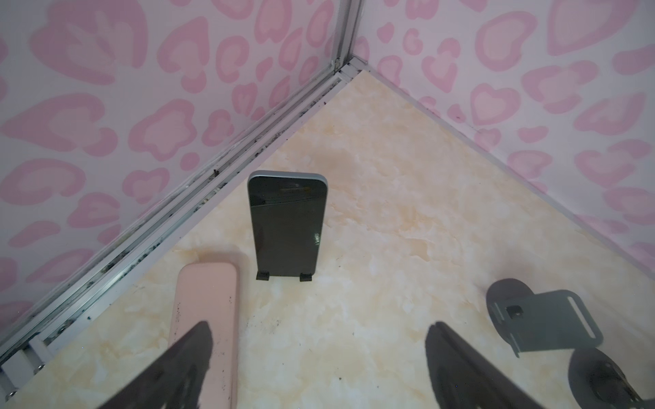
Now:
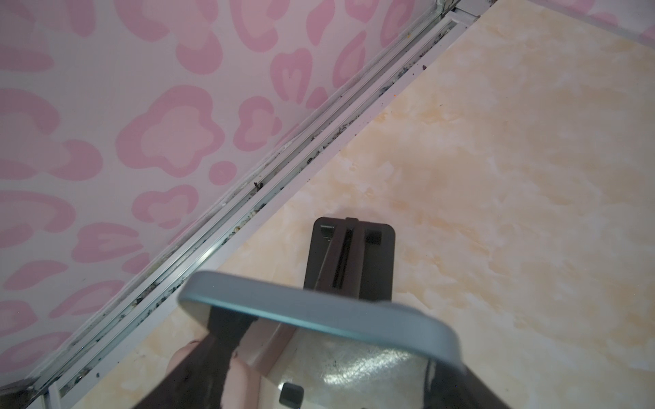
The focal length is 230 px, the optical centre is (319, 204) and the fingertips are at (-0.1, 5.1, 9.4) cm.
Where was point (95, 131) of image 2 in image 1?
[120, 122]
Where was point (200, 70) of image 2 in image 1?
[191, 91]
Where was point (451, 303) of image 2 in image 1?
[340, 223]
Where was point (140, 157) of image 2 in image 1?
[141, 143]
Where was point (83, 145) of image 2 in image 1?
[110, 132]
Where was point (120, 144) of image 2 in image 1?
[132, 133]
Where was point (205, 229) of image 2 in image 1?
[170, 206]
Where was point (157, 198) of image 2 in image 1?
[141, 176]
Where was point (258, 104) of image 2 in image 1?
[221, 114]
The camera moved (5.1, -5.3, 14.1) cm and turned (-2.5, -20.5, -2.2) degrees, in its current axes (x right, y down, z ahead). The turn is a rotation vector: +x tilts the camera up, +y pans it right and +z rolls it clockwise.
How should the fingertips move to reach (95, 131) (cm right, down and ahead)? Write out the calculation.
Same point in image 1: (120, 122)
Lens distortion: small
With the camera's turn undone = (120, 122) rotated by (2.5, 20.5, 2.2) degrees = (234, 123)
Parallax in x = 234 − 95 = 139 px
Pixels from centre = 234 − 319 = -85 px
Depth = (focal length × move right − pixels from centre × move ahead) ÷ parallax = (230 × 5.1 − (-85) × 14.1) ÷ 139 = (1173 − (-1198.5)) ÷ 139 = 2371.5 ÷ 139 = 17.1 cm
Right of the camera ≈ -16.7 cm
Down from the camera ≈ -5.2 cm
Offset = (right, down, depth) − fingertips = (-16.7, -5.2, 17.1) − (-0.1, 5.1, 9.4) = (-16.6, -10.3, 7.7) cm
Between the fingers? no
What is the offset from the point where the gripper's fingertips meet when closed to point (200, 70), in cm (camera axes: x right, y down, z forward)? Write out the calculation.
Same point in image 1: (191, 91)
Lens distortion: small
With the camera's turn undone = (191, 91) rotated by (2.5, 20.5, 2.2) degrees = (287, 89)
Parallax in x = 287 − 200 = 87 px
Pixels from centre = 287 − 319 = -32 px
Depth = (focal length × move right − pixels from centre × move ahead) ÷ parallax = (230 × 5.1 − (-32) × 14.1) ÷ 87 = (1173 − (-451.2)) ÷ 87 = 1624.2 ÷ 87 = 18.7 cm
Right of the camera ≈ -9.7 cm
Down from the camera ≈ -10.3 cm
Offset = (right, down, depth) − fingertips = (-9.7, -10.3, 18.7) − (-0.1, 5.1, 9.4) = (-9.6, -15.4, 9.3) cm
Between the fingers? no
